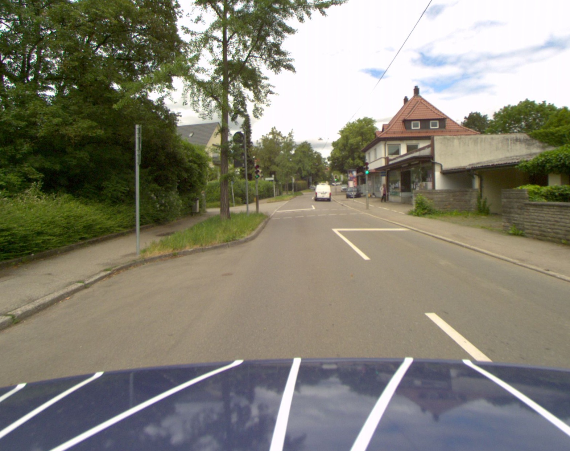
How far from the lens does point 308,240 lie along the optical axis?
10615 mm

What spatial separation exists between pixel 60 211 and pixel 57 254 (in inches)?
66.4

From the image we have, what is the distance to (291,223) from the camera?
1607 centimetres

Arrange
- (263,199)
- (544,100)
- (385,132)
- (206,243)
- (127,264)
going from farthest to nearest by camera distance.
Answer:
(544,100)
(263,199)
(385,132)
(206,243)
(127,264)

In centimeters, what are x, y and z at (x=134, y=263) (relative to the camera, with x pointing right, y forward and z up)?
(-355, 812, -86)

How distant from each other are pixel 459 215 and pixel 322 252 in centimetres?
1071

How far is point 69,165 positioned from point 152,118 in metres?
3.02

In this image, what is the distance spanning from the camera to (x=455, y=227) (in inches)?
463

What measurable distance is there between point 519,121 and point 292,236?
78239 millimetres

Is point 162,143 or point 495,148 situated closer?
point 162,143

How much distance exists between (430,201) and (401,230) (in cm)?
527

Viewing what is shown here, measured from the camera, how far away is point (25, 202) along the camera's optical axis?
9.41m

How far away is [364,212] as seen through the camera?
66.4 feet

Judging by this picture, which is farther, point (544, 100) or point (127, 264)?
point (544, 100)

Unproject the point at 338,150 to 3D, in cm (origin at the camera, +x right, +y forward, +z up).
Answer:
(892, 5366, 1250)

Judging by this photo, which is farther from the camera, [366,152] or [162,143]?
[366,152]

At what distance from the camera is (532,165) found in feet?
38.1

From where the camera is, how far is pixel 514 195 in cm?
900

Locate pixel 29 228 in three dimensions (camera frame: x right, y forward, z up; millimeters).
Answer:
(-5556, 7488, -40)

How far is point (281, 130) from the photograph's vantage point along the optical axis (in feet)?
194

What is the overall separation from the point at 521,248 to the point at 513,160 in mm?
10456

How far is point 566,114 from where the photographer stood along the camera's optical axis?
1758 inches

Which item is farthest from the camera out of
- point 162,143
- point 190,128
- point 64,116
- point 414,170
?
point 190,128
